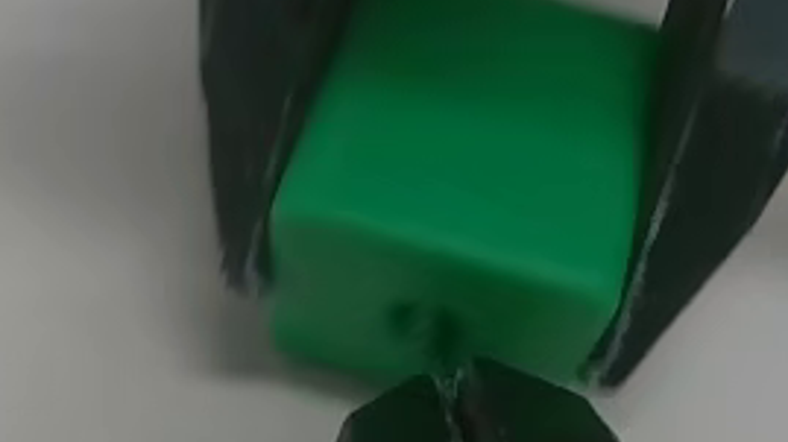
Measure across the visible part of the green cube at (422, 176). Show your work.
Real size: about 2.7 cm
Edges: (298, 149), (633, 222)
Size in pixels = sqrt((633 - 298)^2 + (222 - 149)^2) = 343 px
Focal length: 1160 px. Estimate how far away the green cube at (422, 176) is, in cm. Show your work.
Depth = focal length * real size / size in pixels = 1160 * 2.7 / 343 = 9.1 cm
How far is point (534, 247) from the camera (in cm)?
8.9
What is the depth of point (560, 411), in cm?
8.8
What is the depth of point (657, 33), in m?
0.103
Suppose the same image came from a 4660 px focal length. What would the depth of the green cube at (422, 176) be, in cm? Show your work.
Depth = focal length * real size / size in pixels = 4660 * 2.7 / 343 = 36.7 cm
